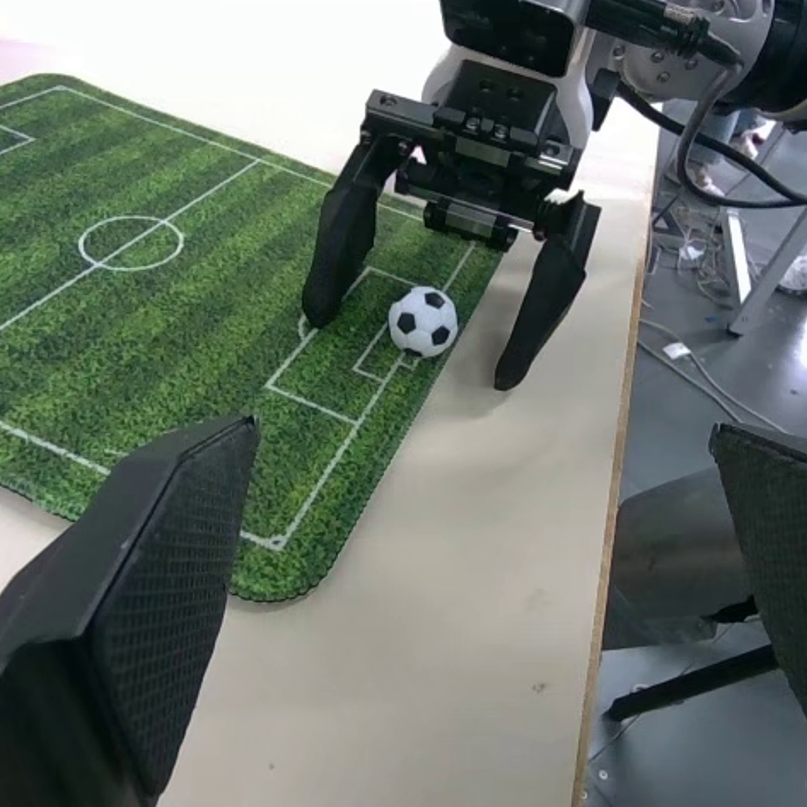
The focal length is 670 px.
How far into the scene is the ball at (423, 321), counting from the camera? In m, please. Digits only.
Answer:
0.212
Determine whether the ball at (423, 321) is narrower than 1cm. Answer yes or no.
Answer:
No.
